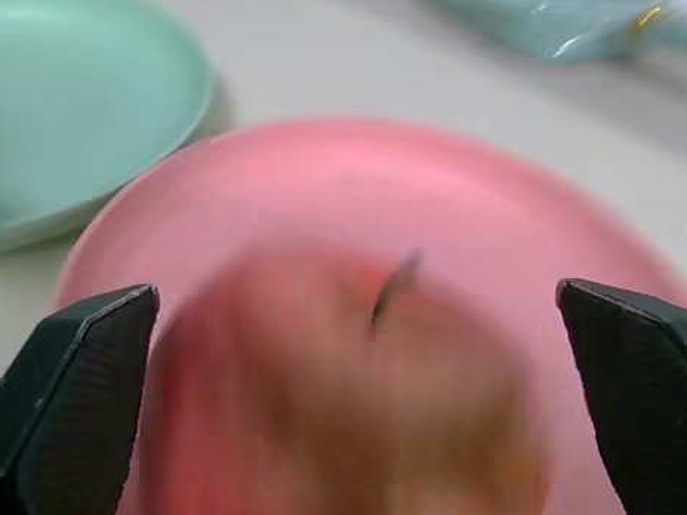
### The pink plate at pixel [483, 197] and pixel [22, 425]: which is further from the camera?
The pink plate at pixel [483, 197].

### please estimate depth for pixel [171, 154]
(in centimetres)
Roughly 22.4 cm.

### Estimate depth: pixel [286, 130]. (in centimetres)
Roughly 23.9 cm.

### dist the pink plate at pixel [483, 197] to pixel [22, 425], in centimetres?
Roughly 21.2 cm.

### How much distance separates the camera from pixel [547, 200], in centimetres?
Roughly 24.0 cm.

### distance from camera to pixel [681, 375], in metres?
Roughly 0.072 m.

